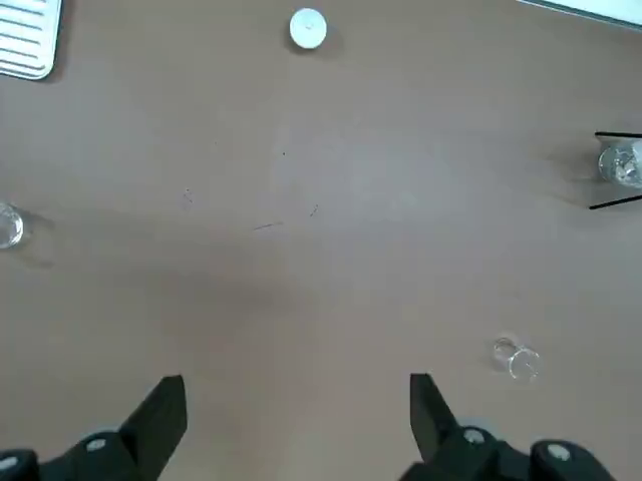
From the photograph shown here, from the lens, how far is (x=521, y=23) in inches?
23.05

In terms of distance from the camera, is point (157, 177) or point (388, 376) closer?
point (157, 177)

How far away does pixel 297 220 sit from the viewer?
59.8cm

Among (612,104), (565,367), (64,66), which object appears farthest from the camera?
(565,367)

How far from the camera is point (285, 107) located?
22.83 inches

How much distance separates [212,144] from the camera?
0.580 m

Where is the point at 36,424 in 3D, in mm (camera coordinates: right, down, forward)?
(-453, 289, 612)

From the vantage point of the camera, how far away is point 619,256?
628mm

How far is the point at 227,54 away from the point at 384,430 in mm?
640

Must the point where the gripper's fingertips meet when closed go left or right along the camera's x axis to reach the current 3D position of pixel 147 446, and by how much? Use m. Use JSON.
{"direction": "left", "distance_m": 0.041}

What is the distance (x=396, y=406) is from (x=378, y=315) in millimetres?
158

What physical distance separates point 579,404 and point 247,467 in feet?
1.857

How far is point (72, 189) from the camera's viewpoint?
0.578 meters

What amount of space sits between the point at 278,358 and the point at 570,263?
0.496m

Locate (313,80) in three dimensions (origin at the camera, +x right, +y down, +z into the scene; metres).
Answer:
(-0.013, -0.241, 0.578)

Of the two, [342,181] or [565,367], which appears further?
[565,367]

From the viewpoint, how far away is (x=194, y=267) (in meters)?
0.598

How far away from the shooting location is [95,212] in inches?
22.95

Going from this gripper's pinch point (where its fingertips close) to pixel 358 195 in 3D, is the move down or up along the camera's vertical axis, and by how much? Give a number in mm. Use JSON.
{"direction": "up", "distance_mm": 126}

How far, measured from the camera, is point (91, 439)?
0.097 meters

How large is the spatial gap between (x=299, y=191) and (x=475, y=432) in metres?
0.517

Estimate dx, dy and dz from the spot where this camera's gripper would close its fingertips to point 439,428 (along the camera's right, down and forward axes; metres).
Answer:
(0.041, -0.003, -0.050)

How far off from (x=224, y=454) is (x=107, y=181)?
0.469 m

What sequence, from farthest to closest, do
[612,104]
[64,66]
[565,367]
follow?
[565,367], [612,104], [64,66]

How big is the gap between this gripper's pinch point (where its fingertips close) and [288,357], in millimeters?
483

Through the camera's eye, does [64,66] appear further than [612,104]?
No

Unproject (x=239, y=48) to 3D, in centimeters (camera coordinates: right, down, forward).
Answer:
(-12.2, -28.5, 56.8)
